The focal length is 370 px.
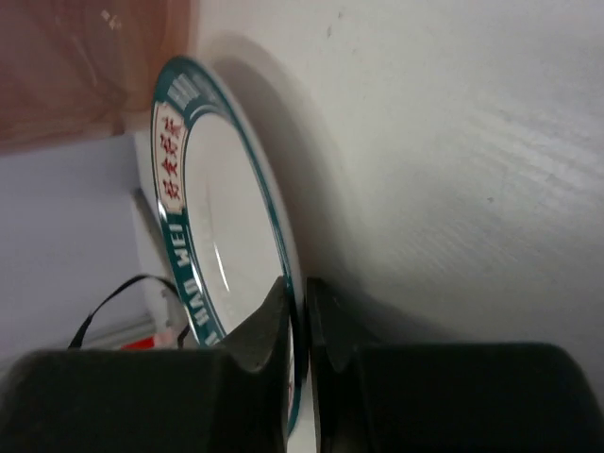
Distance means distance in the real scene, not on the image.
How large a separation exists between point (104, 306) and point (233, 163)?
2.058ft

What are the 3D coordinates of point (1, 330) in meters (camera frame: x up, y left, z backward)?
(-0.165, 0.496, -0.596)

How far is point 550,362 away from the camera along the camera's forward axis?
3.4cm

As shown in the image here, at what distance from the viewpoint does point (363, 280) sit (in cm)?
12.0

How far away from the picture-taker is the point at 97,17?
0.173 metres

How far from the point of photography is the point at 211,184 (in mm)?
211

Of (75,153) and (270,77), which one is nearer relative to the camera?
(270,77)

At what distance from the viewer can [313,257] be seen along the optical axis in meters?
0.142

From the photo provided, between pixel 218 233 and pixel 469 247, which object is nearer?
pixel 469 247

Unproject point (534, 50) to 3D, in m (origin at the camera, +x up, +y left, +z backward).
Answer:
(0.031, -0.040, -0.064)

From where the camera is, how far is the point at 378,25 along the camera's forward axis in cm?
9.1

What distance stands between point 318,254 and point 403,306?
0.136ft

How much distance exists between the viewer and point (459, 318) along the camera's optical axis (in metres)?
0.091

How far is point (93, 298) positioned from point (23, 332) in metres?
0.117

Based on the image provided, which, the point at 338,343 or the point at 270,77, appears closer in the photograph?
the point at 338,343

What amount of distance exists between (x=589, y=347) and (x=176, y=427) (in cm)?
7.3

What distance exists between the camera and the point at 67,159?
19.48 inches

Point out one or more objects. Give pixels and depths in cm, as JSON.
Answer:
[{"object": "small round teal-rimmed lettered plate", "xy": [222, 227], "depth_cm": 21.6}]
